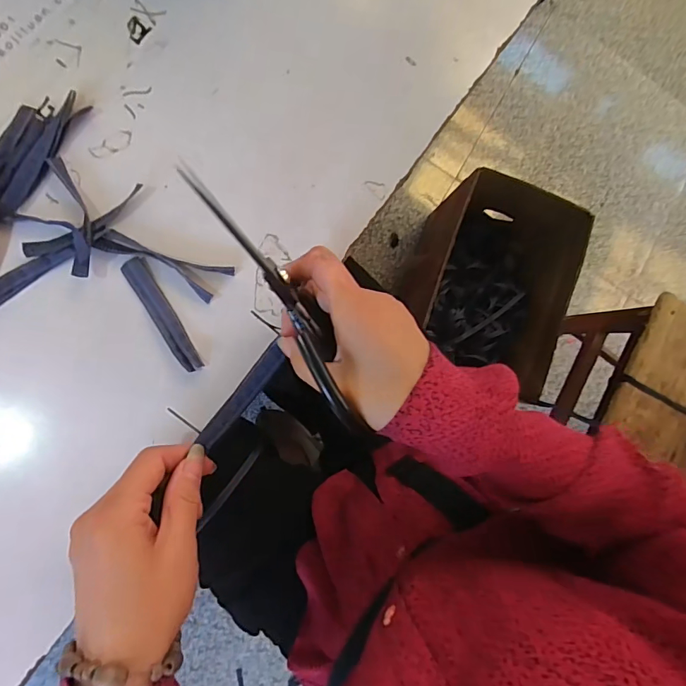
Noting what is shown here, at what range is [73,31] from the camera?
0.315 metres

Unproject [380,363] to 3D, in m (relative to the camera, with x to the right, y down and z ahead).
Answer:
(0.021, 0.011, 0.251)

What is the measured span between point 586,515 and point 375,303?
0.187 meters

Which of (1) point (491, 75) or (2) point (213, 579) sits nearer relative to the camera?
(2) point (213, 579)

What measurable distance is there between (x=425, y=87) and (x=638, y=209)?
1.258m

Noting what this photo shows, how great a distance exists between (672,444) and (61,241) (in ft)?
2.974

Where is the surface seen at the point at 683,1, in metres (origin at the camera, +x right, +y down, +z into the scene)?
(1.051, -1.053, 1.367)

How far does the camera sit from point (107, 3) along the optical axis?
0.318m

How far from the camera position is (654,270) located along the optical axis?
4.227 ft

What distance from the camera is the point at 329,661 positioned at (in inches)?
16.56

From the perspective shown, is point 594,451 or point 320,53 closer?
point 594,451

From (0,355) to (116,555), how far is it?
16.6cm

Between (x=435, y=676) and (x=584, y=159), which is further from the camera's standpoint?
(x=584, y=159)

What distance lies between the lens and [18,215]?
30.0cm

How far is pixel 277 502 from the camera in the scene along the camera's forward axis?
0.582 m

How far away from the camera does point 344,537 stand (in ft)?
1.503

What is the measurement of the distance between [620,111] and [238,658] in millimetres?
1803

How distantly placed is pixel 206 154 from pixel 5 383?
0.689ft

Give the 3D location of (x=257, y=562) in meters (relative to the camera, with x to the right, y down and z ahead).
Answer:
(-0.107, 0.273, 0.551)

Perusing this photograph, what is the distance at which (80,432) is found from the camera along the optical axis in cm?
30.4

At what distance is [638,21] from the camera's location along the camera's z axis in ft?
4.337

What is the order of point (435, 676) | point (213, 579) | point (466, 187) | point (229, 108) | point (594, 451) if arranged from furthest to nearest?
point (466, 187) > point (213, 579) > point (229, 108) > point (594, 451) > point (435, 676)

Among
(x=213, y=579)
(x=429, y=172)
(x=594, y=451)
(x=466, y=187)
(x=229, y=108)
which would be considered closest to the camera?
(x=594, y=451)
